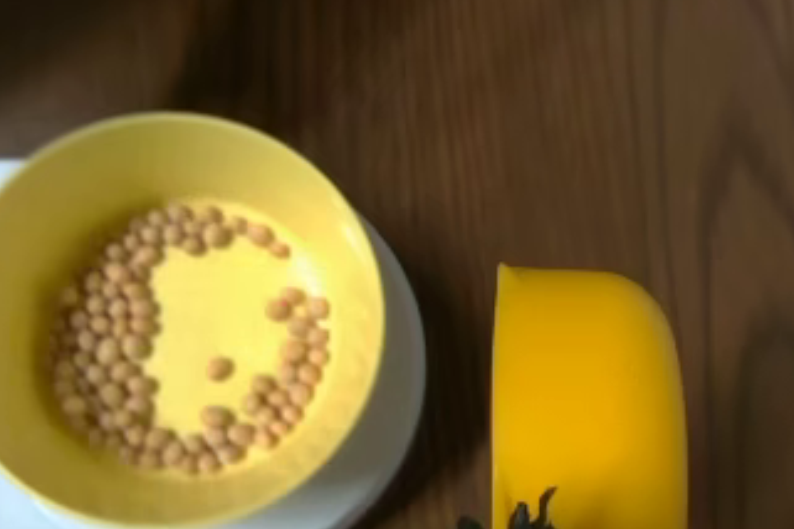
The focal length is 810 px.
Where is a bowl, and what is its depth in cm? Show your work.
Position in the image: (152, 159)
Endpoints: (164, 114), (164, 527)
Apparent span = 527 − 114 = 413 px
True span ≈ 12.1 cm
Depth = focal length × true span ÷ apparent span = 810 × 12.1 ÷ 413 = 23.7 cm
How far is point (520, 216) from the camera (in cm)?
34.7
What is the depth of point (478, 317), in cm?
33.5
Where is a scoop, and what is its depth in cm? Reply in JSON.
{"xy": [587, 381], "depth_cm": 12.9}
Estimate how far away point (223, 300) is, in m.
0.272
